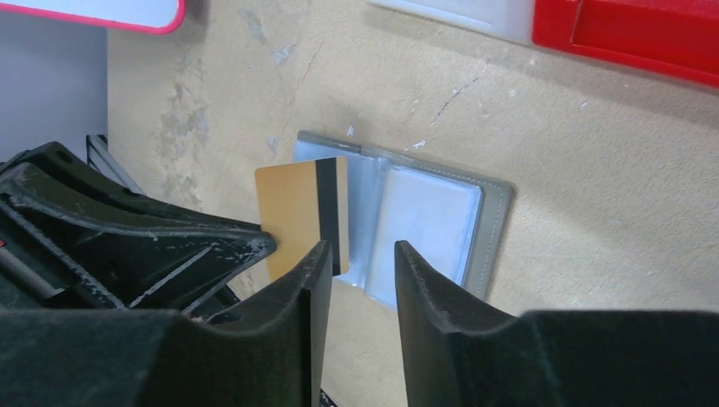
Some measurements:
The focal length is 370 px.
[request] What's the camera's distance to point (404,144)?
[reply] Roughly 22.7 cm.
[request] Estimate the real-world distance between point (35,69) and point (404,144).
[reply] ~51.8 cm
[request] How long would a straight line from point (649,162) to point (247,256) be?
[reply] It comes to 20.3 cm.
